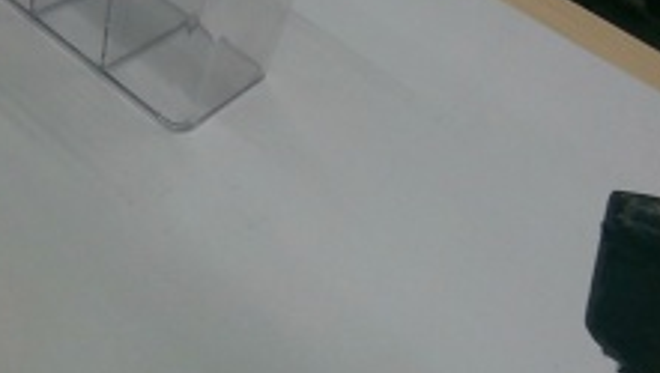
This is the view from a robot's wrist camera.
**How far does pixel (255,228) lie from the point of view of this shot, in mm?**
222 millimeters

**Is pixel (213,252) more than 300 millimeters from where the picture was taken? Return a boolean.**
false

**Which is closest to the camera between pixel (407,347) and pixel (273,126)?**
pixel (407,347)

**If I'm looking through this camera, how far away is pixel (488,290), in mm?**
243 millimeters

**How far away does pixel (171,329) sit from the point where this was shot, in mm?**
188 millimeters

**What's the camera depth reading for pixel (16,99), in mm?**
218 millimeters

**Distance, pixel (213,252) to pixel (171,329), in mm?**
32 millimeters

